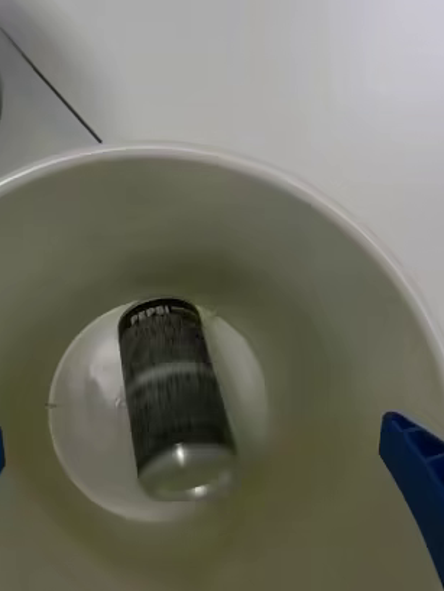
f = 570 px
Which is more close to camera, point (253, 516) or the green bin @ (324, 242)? the green bin @ (324, 242)
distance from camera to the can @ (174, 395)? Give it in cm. 31.5 cm
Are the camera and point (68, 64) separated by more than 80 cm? no
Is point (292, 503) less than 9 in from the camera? no
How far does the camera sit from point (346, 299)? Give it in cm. 23.4 cm
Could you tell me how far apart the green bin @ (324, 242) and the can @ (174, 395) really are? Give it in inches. 5.6 in
